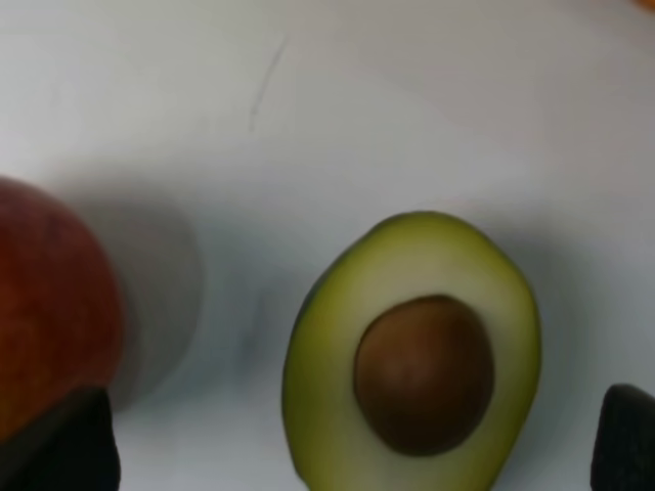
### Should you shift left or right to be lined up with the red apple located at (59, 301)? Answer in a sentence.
To grasp the red apple located at (59, 301), the jaws have to slide left.

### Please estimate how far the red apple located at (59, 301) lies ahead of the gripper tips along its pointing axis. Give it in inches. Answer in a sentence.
Only counting the approach direction, the red apple located at (59, 301) is forward of the fingertip plane by 1.0 in.

